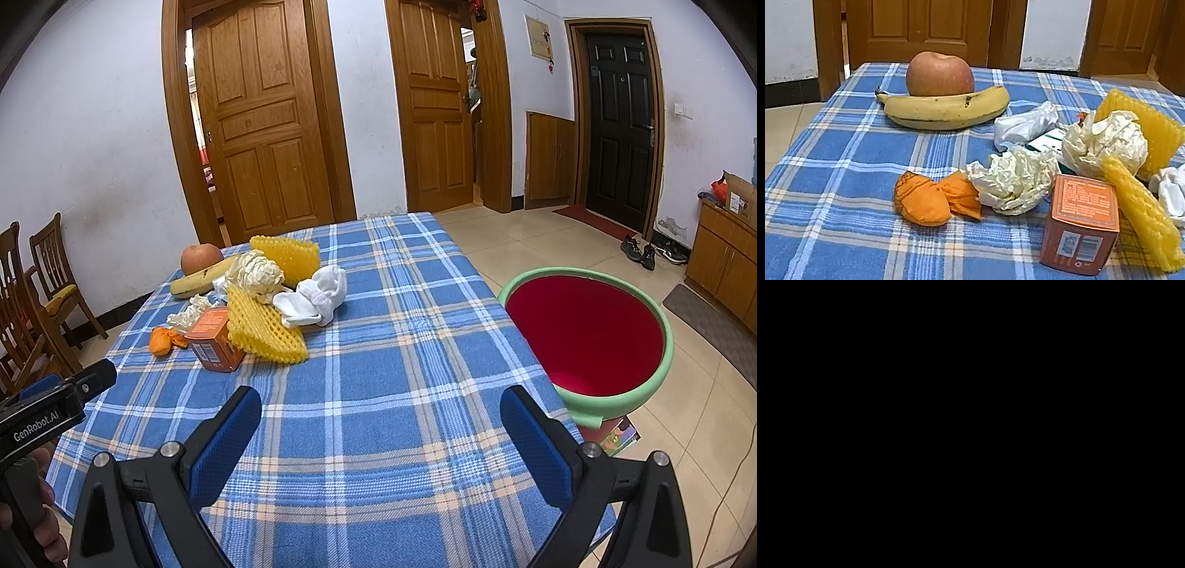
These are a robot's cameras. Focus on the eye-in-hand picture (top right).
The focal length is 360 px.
Measured point to point, the banana at (946, 109) and the apple at (940, 74) are 4.5 centimeters apart.
Edge to edge, the apple at (940, 74) spans 7.1 centimeters.
The picture puts the banana at (946, 109) at a depth of 34.6 centimeters.
